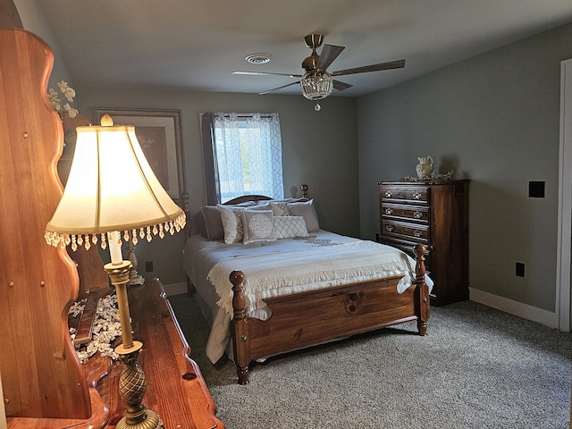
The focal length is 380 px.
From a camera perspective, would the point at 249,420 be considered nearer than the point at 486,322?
Yes

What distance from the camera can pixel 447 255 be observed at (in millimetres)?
3740

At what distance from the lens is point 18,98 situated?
865 mm

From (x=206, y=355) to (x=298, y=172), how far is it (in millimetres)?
2933

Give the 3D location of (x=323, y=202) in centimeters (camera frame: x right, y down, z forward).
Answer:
(52, -17, 532)

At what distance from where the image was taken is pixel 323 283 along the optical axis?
2.76 meters

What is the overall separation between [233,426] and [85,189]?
5.71ft

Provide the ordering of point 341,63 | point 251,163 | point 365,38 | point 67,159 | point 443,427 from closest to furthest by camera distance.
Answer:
point 67,159 → point 443,427 → point 365,38 → point 341,63 → point 251,163

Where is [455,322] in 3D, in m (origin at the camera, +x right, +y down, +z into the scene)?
(1.48, 0.94, 3.32)

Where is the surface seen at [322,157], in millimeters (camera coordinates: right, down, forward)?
(498, -781, 5227)

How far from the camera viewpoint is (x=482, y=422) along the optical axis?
6.59 ft

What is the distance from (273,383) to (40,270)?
1916 mm

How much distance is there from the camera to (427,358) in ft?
8.85

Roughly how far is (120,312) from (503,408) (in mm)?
2177

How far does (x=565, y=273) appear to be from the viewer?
9.86ft

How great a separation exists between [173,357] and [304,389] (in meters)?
1.27

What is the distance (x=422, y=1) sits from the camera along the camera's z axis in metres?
2.33

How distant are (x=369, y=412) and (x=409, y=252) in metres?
2.15

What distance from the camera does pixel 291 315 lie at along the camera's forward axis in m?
2.64

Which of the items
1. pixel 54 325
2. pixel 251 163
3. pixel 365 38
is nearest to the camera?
pixel 54 325

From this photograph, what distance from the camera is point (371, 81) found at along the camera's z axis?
440 centimetres

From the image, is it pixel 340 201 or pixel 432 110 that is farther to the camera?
pixel 340 201

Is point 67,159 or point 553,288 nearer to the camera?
point 67,159
